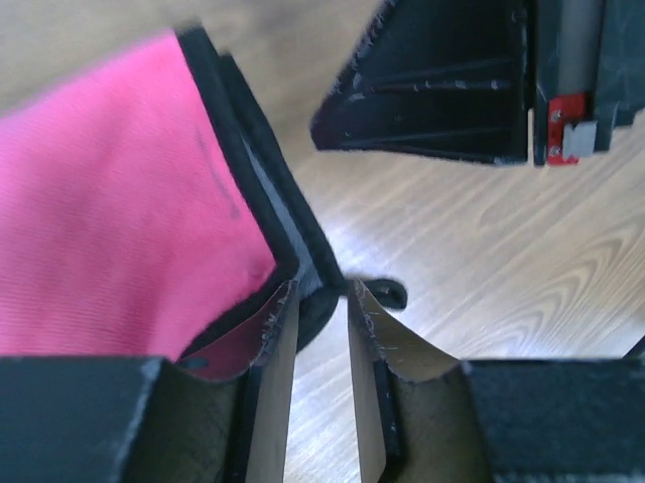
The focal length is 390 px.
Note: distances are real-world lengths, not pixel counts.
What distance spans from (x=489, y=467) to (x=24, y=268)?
17.0 centimetres

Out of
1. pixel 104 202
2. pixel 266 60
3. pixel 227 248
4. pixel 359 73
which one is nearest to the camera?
pixel 359 73

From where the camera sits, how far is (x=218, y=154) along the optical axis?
0.177 meters

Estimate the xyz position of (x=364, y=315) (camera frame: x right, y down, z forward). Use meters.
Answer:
(0.011, 0.021, 0.105)

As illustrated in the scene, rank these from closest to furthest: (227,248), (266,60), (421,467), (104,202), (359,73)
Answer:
(421,467), (359,73), (104,202), (227,248), (266,60)

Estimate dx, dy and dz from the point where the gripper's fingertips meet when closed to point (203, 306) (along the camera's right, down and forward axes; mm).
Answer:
(-53, 13, 27)

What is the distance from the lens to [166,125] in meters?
0.167

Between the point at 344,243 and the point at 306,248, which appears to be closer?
the point at 306,248

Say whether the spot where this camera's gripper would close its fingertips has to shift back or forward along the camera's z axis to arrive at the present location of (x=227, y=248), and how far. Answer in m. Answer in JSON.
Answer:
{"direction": "forward", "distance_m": 0.032}

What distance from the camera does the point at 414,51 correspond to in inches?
4.66

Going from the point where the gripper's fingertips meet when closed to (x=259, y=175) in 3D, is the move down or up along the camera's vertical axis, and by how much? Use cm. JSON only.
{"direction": "up", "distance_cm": 4.8}

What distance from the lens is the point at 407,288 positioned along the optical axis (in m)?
0.226

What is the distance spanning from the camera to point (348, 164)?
0.716 feet

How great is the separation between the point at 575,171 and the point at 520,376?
29.5 centimetres

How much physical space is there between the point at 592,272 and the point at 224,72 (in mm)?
273

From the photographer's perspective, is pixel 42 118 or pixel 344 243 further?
pixel 344 243

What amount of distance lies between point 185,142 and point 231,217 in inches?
1.50

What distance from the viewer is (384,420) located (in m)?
0.064

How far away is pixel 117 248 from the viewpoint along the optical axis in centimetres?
16.2

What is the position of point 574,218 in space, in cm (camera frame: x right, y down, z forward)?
(17.5, -1.4, 27.1)

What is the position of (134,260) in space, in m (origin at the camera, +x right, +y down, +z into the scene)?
(-0.081, 0.009, 0.166)

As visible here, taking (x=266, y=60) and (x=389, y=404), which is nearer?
(x=389, y=404)

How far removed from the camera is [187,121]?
170 mm

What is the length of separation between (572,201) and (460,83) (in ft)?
0.674

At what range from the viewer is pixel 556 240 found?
10.40 inches

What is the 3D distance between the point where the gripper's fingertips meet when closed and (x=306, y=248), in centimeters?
4.8
